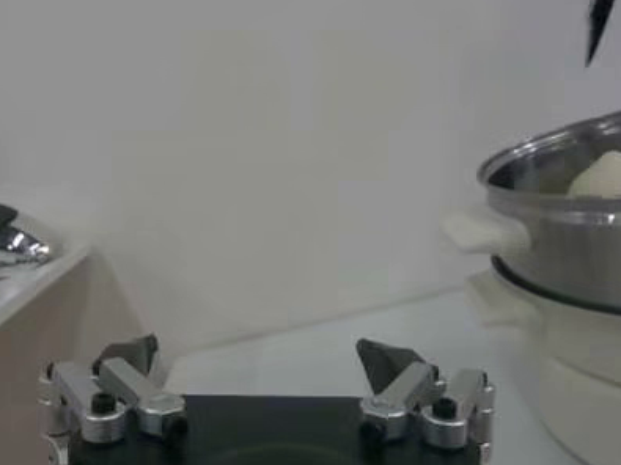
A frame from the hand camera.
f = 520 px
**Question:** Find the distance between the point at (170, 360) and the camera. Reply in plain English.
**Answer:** 0.792 meters, roughly.

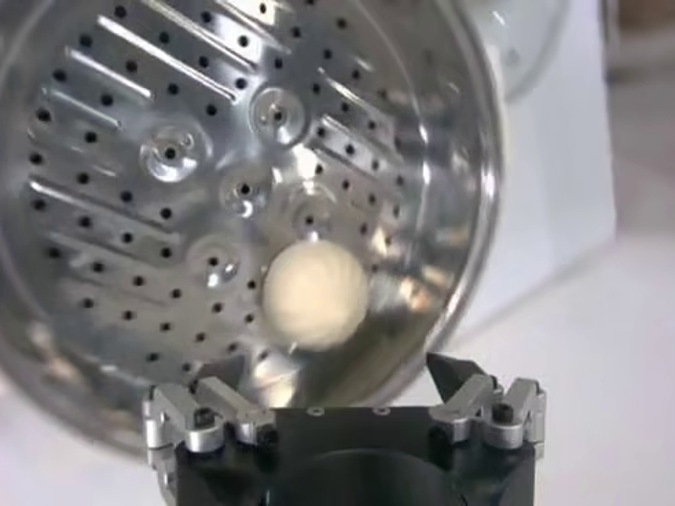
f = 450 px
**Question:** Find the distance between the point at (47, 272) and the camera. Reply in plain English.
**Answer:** 0.251 meters, roughly.

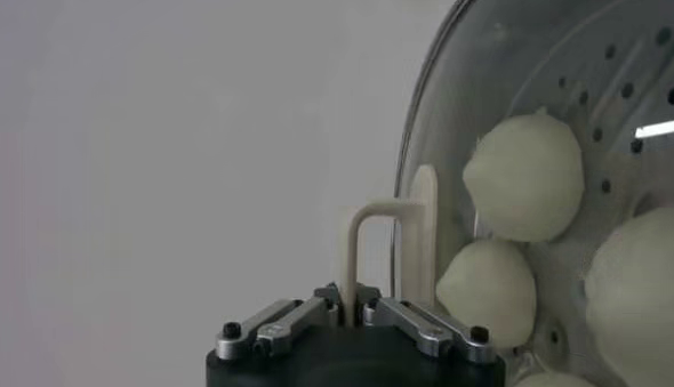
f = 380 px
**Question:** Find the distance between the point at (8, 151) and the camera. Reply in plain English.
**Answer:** 0.473 meters, roughly.

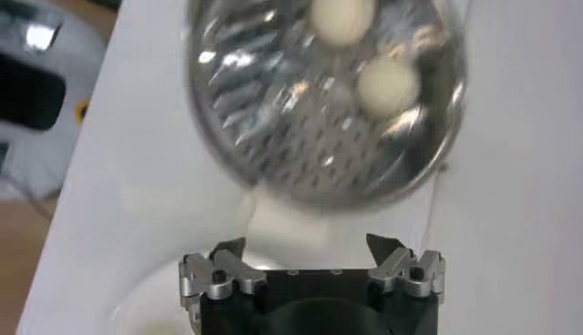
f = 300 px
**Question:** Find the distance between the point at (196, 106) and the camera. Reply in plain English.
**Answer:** 0.296 meters, roughly.

